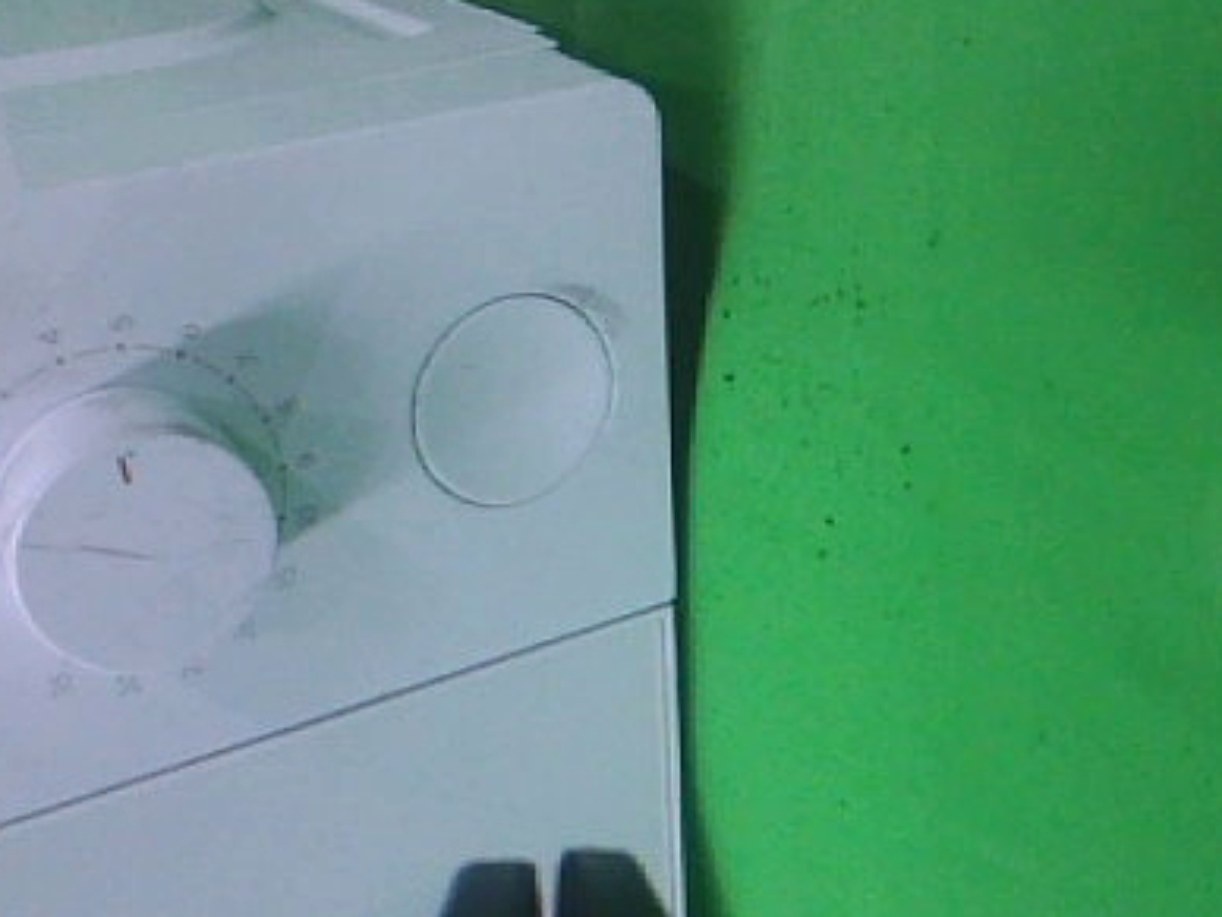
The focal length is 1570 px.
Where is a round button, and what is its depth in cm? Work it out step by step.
Position in the image: (511, 395)
Edge pixels: (432, 479), (590, 321)
Apparent span = sqrt((590 - 432)^2 + (479 - 321)^2) = 223 px
Real span: about 3.5 cm
Distance from the camera = focal length * real span / apparent span = 1570 * 3.5 / 223 = 24.6 cm
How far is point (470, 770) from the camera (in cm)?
27.5
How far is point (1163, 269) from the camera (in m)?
0.18
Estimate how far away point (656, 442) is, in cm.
26.2
